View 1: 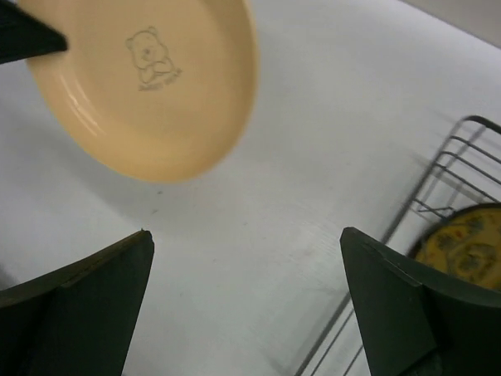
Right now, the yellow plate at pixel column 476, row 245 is 32.2 centimetres from the gripper tips.
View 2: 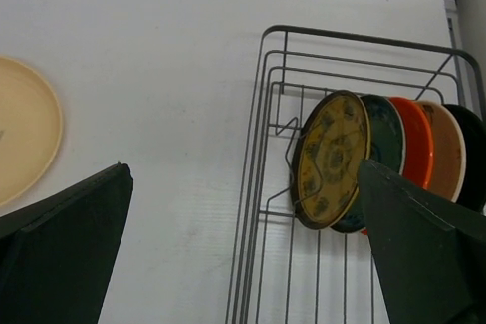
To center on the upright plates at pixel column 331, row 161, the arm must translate right.
